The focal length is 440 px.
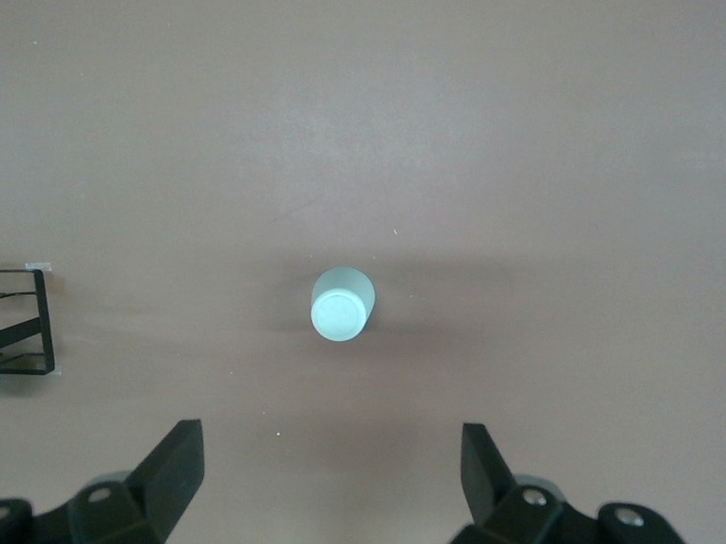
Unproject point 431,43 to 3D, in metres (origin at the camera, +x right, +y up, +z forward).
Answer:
(0.072, 0.253, 0.479)

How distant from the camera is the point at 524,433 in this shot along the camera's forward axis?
22.20 inches

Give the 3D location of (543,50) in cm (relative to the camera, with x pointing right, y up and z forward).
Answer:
(19.6, 24.6, 48.0)

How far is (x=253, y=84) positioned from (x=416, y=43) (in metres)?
0.186

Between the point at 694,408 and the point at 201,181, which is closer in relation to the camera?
the point at 201,181

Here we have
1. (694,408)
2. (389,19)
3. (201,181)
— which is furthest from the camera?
(694,408)

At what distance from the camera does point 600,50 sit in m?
0.479

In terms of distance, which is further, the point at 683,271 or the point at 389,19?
the point at 683,271

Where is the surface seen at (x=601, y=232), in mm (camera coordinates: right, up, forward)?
(279, 48, 516)

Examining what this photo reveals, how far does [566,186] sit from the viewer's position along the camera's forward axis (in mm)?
507

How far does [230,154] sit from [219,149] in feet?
0.047

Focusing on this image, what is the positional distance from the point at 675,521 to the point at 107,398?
76.8 cm

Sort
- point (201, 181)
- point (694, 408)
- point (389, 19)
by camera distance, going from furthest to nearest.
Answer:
point (694, 408) > point (201, 181) > point (389, 19)

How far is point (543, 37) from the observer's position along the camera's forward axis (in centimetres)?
47.7

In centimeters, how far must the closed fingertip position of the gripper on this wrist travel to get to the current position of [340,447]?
43.8

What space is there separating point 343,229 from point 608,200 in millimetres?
312

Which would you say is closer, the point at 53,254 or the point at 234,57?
the point at 234,57

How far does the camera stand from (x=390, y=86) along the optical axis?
0.488m

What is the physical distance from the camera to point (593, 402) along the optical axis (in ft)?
1.821

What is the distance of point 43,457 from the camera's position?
1.882 feet

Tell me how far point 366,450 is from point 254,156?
39.2 centimetres

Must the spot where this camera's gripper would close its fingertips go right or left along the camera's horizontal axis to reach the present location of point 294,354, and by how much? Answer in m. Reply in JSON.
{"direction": "left", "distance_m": 0.078}

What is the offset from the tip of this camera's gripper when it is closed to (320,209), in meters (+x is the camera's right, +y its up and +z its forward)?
(-0.042, 0.135, 0.350)

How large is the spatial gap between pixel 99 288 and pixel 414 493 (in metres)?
0.480

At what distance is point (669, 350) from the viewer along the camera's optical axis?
1.778 ft

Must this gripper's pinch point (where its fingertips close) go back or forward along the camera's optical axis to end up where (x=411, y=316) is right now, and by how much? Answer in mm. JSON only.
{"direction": "forward", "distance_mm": 373}

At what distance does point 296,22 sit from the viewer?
0.476m
